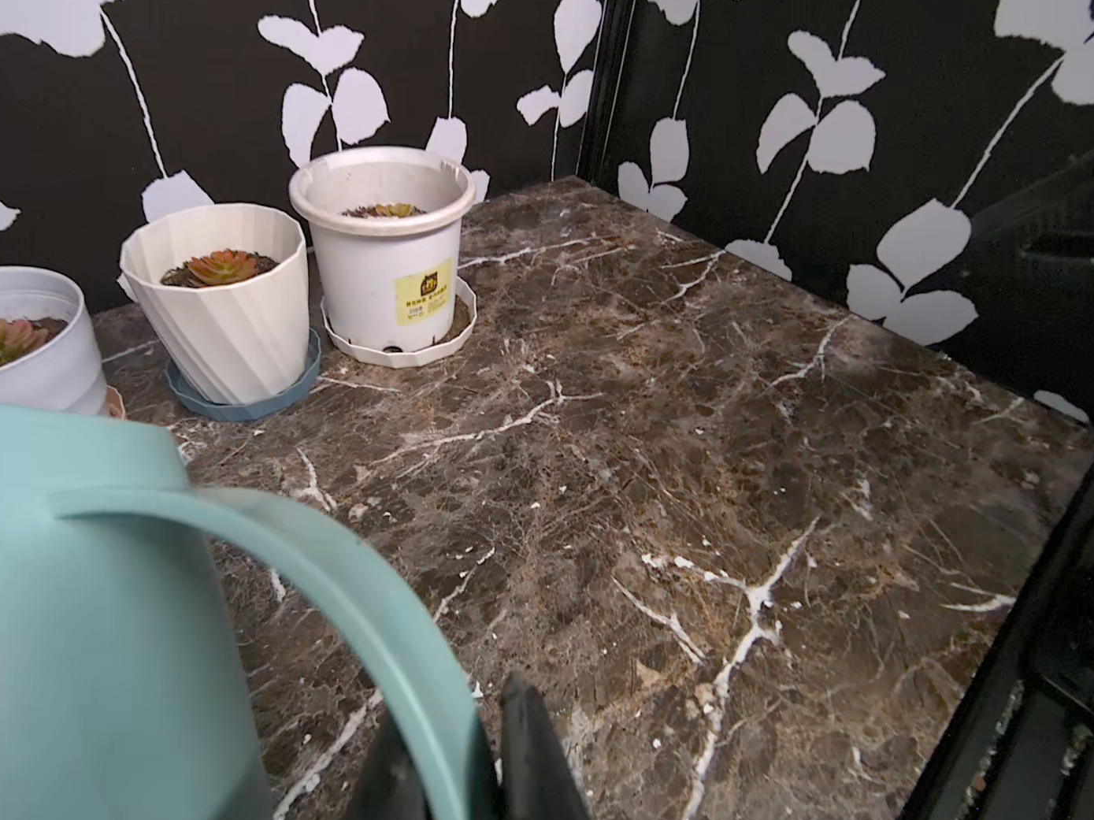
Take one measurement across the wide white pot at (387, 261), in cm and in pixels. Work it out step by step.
True size ≈ 19.8 cm
Edges: (369, 348), (385, 146)
Size in the image = √((385 − 369)² + (348 − 146)²) = 203 px
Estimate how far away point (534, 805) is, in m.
0.066
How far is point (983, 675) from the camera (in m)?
0.348
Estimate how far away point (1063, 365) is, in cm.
56.6
